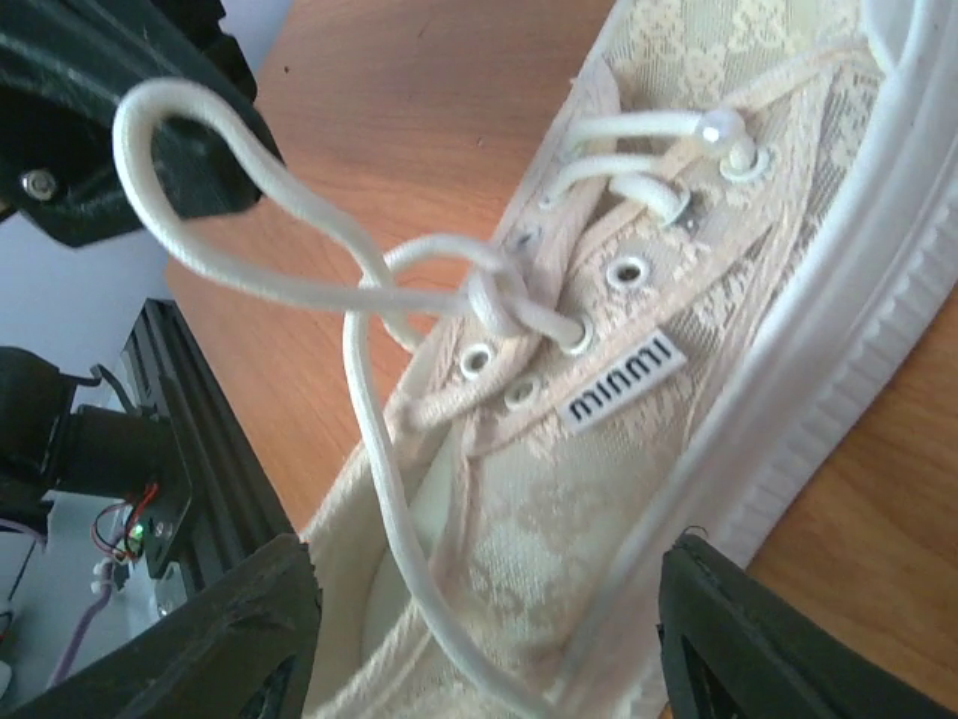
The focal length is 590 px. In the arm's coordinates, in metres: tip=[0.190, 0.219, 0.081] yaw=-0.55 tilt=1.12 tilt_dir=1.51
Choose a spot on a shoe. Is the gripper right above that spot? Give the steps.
Shoe: pixel (720, 258)
Going straight down, the gripper lands at: (566, 578)
Gap right in the picture ~ 0.038 m
Gap up in the picture ~ 0.054 m
Picture right, in the arm's axes = (cos(yaw), sin(yaw)) = (cos(-0.55), sin(-0.55)) = (0.853, -0.523)
Picture up, in the arm's axes = (-sin(yaw), cos(yaw)) = (0.523, 0.853)
Move = gap right * picture right + gap up * picture up = 0.038 * (0.853, -0.523) + 0.054 * (0.523, 0.853) = (0.061, 0.026) m
New position = tip + move = (0.190, 0.219) + (0.061, 0.026) = (0.251, 0.245) m
Length of the move = sqrt(0.061**2 + 0.026**2) = 0.066 m
Lined up (within 0.02 m)? 0.066 >= 0.02, so no
